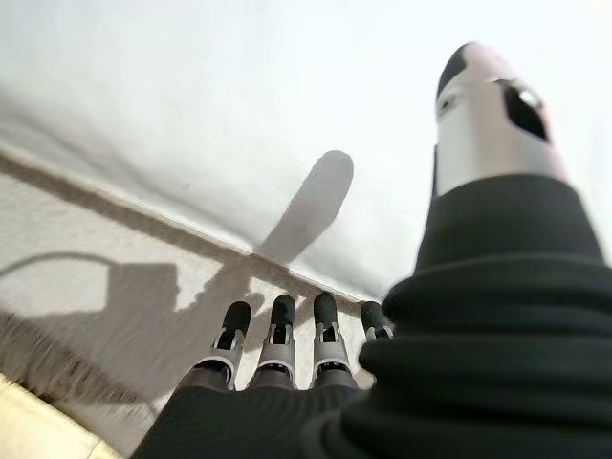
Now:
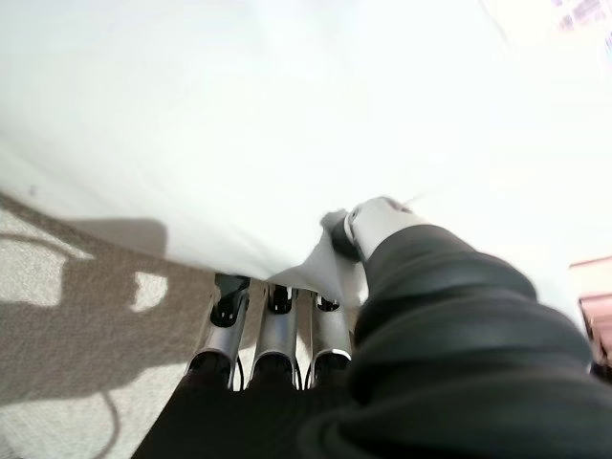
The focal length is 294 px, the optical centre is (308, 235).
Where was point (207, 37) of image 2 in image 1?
out of view
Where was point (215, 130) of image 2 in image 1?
[274, 39]
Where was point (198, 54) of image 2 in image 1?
out of view
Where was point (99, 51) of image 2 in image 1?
out of view
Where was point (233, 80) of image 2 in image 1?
out of view
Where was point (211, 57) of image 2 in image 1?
out of view
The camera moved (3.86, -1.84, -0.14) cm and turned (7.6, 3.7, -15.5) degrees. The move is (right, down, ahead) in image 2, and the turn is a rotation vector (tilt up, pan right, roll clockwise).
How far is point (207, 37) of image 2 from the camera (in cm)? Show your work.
Match in image 1: out of view, so can't triangulate
Depth ≈ 12.8 cm
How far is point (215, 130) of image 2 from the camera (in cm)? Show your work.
Match in image 1: (274, 39)
Lens distortion: small
Without the rotation = (274, 39) rotated by (-7.6, -3.7, 15.5) degrees = (303, 86)
Shift in x = 303 - 215 = 88 px
Pixels from centre = 303 - 308 = -5 px
Depth = (focal length · move right - pixels from centre · move ahead) / shift = (294 · 3.86 - (-5) · (-0.14)) / 88 = (1134.84 - 0.7) / 88 = 1134.14 / 88 = 12.9 cm
